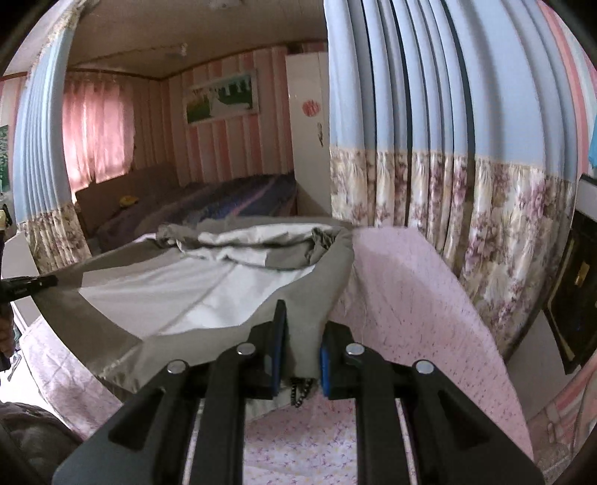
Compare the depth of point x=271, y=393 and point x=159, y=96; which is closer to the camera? point x=271, y=393
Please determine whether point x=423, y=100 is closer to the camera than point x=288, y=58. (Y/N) Y
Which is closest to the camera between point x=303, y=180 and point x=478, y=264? point x=478, y=264
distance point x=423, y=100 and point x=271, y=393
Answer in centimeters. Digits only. 68.5
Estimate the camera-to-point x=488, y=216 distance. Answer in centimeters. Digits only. 48.1
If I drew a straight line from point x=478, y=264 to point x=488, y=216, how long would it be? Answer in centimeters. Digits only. 14.9
